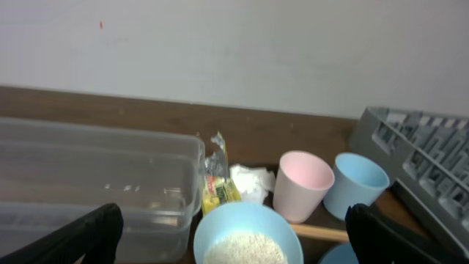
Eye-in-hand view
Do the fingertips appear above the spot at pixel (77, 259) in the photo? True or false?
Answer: True.
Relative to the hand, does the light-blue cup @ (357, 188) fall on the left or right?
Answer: Right.
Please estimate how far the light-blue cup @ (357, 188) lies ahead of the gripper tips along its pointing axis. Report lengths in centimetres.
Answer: 18.5 cm.
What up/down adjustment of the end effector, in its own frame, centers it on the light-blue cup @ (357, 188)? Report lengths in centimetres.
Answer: 13.7 cm down.
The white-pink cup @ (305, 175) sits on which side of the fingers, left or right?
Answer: Right.
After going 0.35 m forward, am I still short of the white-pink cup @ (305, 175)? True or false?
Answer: False.
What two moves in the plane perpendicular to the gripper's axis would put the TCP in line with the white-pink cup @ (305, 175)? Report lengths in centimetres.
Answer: 10.3 cm right, 14.2 cm down.
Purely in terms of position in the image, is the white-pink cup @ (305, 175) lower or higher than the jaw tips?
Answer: Higher.
